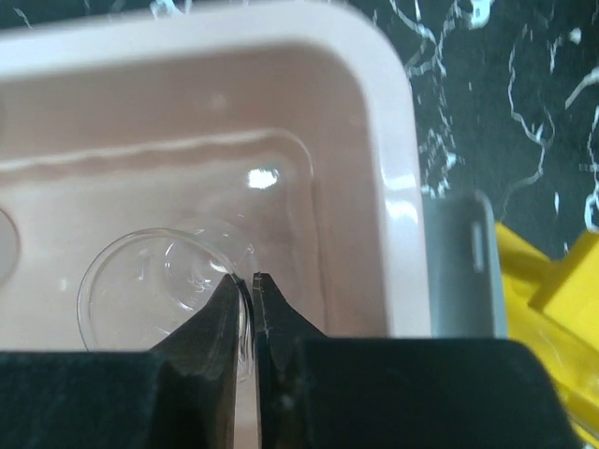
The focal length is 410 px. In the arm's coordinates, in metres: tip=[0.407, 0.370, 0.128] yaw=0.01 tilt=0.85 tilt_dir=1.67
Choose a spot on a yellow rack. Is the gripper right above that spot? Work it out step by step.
Yellow rack: at (585, 290)
Going straight down, the gripper lands at: (255, 251)
Offset right in the picture: about 0.134 m
Offset up in the picture: about -0.007 m
Picture right, in the arm's axes = (cos(yaw), sin(yaw)) = (cos(0.01), sin(0.01)) = (1.000, 0.010)
Picture up, in the arm's axes = (-sin(yaw), cos(yaw)) = (-0.010, 1.000)
Move = offset right * picture right + offset up * picture up = 0.134 * (1.000, 0.010) + (-0.007) * (-0.010, 1.000) = (0.134, -0.006) m
New position = tip + move = (0.407, 0.370) + (0.134, -0.006) = (0.541, 0.364) m
Length of the move = sqrt(0.134^2 + (-0.006)^2) = 0.134 m
Lined up (within 0.02 m)? 0.134 >= 0.02, so no
